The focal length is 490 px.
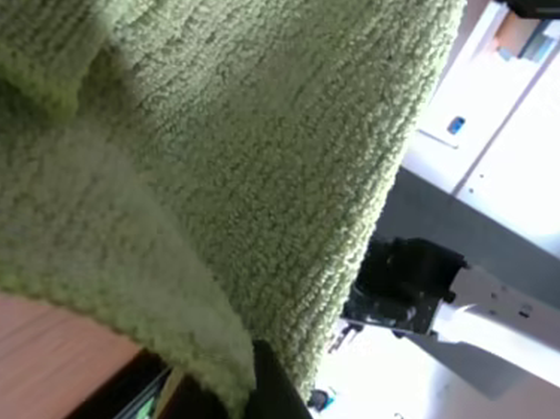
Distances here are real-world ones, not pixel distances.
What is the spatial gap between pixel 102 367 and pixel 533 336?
377 millimetres

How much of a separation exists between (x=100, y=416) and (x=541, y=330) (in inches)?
15.11

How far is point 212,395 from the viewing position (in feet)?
0.230

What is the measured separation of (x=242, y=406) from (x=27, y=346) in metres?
0.167

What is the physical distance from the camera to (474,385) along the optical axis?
362.9 cm

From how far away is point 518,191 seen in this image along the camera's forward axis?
3424mm

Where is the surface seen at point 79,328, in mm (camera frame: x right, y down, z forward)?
(-99, 59, 232)

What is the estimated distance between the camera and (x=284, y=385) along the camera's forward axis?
0.244 ft

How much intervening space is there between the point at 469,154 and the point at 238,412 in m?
3.724

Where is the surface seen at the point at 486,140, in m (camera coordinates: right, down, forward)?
(1.406, -0.477, 3.469)

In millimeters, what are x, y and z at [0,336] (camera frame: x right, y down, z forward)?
(-107, 49, 177)

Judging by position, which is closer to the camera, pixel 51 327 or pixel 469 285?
pixel 51 327

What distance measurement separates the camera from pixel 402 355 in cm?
377.2

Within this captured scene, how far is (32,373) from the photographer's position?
0.216 meters

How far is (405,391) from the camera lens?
3805 mm

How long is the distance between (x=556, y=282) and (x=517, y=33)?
2666 mm

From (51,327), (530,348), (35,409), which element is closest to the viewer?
(51,327)

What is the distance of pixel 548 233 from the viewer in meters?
3.389

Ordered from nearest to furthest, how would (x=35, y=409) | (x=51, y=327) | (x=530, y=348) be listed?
(x=51, y=327)
(x=35, y=409)
(x=530, y=348)

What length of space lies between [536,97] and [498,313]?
3.260 meters

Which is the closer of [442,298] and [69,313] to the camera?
[69,313]

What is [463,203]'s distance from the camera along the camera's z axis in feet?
11.419
